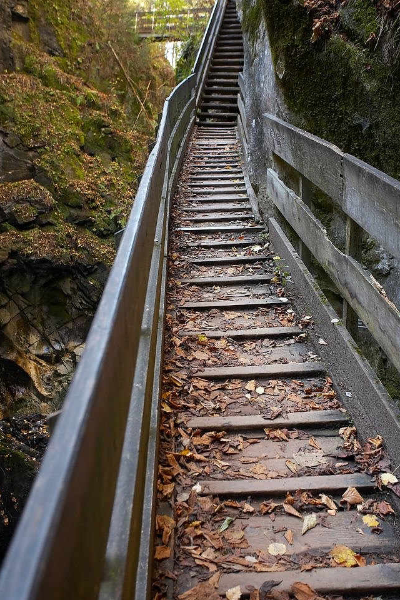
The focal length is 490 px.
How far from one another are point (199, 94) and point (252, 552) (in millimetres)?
16612

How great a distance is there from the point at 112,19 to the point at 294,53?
1605 cm

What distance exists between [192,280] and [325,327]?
2129 millimetres

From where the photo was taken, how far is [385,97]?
446 cm

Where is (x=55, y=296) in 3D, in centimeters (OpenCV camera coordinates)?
(-390, -9, 1327)

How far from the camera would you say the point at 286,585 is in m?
2.22

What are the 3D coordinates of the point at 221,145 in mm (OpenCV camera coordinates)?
(571, -4105, 13164)

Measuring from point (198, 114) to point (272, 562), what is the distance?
1559cm

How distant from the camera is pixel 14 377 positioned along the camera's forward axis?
41.8 feet

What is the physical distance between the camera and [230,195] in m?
8.99

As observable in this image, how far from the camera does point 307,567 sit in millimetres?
2306

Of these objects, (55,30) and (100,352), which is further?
(55,30)

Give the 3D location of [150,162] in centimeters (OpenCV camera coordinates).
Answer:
(-45, -124, 449)

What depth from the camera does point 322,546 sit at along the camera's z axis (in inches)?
96.4

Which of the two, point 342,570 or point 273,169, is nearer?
point 342,570

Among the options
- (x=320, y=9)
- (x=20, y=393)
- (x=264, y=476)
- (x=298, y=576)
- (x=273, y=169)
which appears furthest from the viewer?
(x=20, y=393)

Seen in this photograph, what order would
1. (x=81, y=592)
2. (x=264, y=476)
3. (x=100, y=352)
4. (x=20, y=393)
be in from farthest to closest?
(x=20, y=393)
(x=264, y=476)
(x=100, y=352)
(x=81, y=592)

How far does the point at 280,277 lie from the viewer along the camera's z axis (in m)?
5.54

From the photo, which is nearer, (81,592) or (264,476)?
(81,592)

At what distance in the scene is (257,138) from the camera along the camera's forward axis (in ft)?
25.8

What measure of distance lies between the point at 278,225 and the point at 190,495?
12.9 ft

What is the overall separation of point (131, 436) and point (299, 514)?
3.84 ft

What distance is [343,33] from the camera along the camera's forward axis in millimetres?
4976
